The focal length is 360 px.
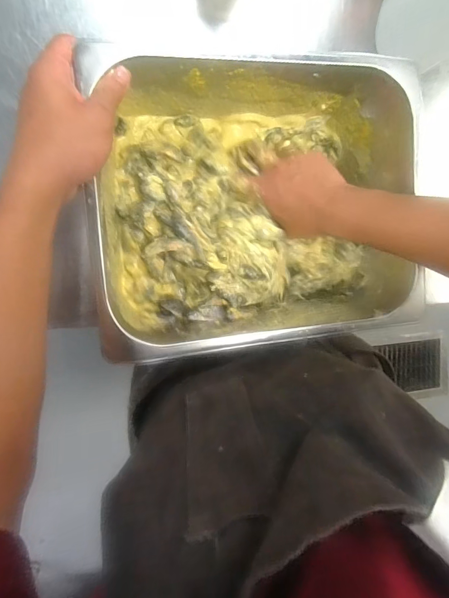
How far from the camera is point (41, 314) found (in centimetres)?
27.4

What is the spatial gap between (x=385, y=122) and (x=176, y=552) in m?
0.415

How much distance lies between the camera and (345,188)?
0.355 m

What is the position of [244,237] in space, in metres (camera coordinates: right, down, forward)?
(0.023, -0.069, 0.395)

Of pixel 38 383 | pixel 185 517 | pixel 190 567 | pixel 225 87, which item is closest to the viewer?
pixel 190 567

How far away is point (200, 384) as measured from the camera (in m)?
0.346

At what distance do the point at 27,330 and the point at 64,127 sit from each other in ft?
0.476

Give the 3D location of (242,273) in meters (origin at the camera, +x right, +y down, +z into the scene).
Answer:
(0.020, -0.029, 0.388)

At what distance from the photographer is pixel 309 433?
234mm

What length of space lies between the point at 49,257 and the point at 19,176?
0.061 m

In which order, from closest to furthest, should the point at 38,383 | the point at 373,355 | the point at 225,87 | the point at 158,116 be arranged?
the point at 38,383, the point at 225,87, the point at 158,116, the point at 373,355

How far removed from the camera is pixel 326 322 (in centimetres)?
35.7

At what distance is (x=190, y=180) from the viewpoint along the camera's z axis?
16.20 inches

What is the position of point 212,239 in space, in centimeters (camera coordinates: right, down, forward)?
(-1.2, -6.6, 39.3)

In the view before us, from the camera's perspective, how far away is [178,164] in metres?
0.403

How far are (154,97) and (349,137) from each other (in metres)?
0.241

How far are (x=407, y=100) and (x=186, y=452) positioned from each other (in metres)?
0.377

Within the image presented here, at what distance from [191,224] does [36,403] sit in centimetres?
21.4

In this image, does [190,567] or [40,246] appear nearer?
[190,567]

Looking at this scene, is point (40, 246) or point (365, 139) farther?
point (365, 139)

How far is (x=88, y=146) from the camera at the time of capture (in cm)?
25.8

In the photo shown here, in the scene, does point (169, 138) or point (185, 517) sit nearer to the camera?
point (185, 517)

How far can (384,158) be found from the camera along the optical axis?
1.273 ft
